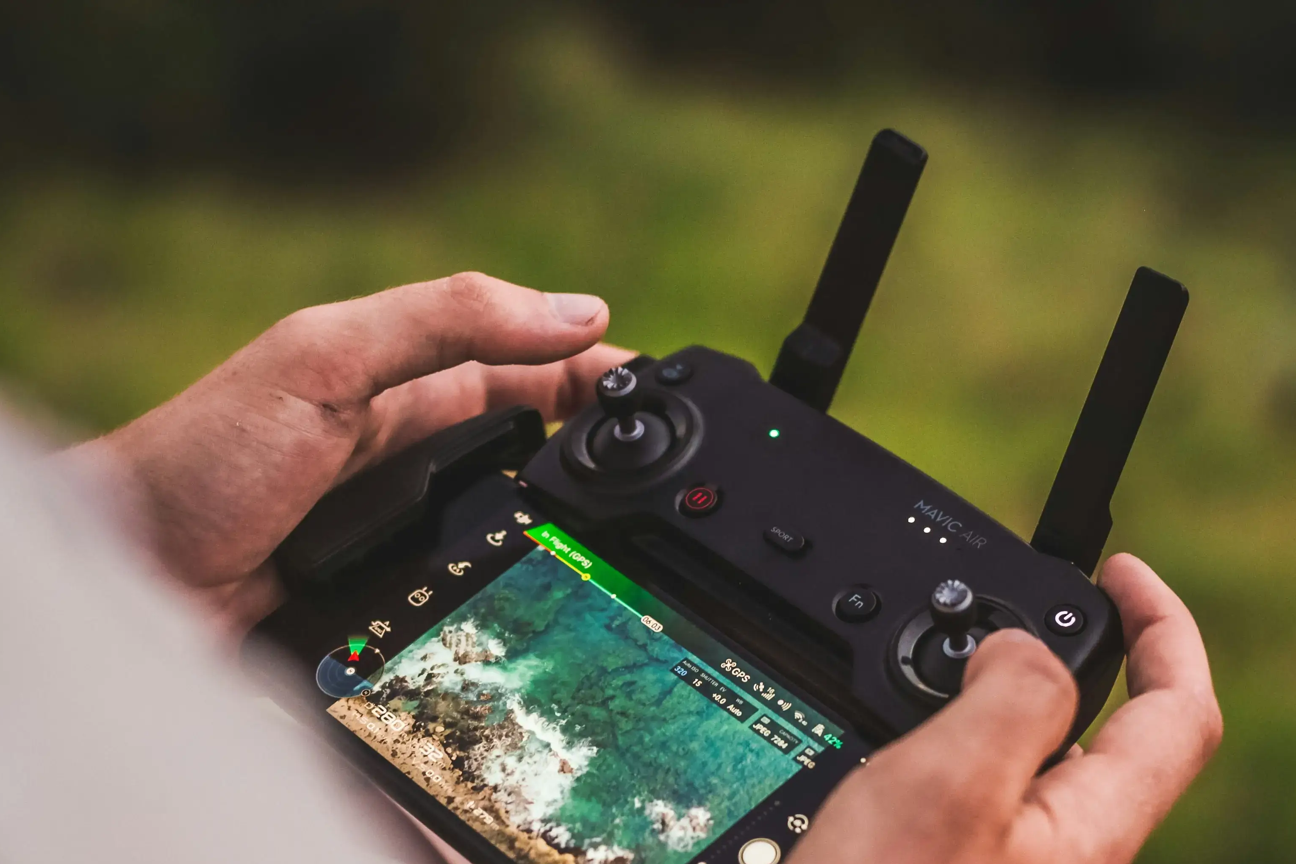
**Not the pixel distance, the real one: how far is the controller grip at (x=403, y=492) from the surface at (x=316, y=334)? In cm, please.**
3.9

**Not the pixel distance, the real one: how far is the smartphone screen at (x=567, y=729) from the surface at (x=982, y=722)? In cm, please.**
9.5

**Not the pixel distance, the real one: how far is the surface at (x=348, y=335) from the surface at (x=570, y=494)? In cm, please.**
6.0

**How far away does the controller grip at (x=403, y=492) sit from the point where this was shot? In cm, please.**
46.5

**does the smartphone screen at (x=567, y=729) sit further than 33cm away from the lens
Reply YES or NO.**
YES.

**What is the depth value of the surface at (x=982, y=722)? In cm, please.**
38.0

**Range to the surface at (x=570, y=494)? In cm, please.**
46.6

